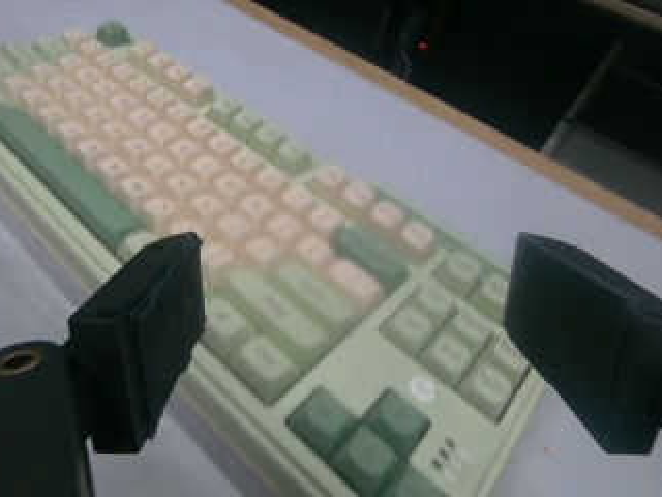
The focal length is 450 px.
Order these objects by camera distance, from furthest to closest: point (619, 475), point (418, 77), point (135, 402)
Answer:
point (418, 77)
point (619, 475)
point (135, 402)

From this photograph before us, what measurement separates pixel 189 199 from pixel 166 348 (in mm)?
150

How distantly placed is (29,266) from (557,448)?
0.250 m

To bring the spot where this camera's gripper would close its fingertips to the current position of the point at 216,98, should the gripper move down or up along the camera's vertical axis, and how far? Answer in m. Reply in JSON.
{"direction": "up", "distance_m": 0.104}

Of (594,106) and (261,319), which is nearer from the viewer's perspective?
(261,319)

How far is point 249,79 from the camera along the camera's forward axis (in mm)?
395

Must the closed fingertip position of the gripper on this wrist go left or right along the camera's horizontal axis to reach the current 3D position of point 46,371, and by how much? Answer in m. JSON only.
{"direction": "left", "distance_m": 0.045}

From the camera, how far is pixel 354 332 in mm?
187

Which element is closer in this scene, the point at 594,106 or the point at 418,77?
the point at 594,106

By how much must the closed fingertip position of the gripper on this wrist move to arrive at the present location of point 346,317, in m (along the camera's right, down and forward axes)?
(0.000, 0.022, 0.072)

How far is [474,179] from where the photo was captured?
1.203 feet

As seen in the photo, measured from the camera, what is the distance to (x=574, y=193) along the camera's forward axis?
39.3cm

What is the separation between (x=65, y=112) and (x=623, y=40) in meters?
1.099

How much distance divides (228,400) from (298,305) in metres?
0.048

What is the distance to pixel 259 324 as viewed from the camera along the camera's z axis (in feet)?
0.576

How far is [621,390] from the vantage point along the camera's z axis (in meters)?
0.072

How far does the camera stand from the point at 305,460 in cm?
14.7

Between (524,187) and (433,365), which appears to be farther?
(524,187)

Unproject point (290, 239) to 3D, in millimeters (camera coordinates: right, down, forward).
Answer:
(-19, -4, 210)

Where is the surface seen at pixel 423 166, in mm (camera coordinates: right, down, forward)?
(73, -65, 358)

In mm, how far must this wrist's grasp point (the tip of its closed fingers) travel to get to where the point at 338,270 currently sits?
89

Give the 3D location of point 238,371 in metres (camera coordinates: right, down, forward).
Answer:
(-0.033, 0.045, 0.162)

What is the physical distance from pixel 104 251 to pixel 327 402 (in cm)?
11.3

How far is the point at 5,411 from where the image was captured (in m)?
0.054

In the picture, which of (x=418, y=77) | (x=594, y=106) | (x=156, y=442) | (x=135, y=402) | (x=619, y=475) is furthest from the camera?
(x=418, y=77)

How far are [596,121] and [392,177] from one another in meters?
1.412

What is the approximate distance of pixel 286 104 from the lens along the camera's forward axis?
0.378m
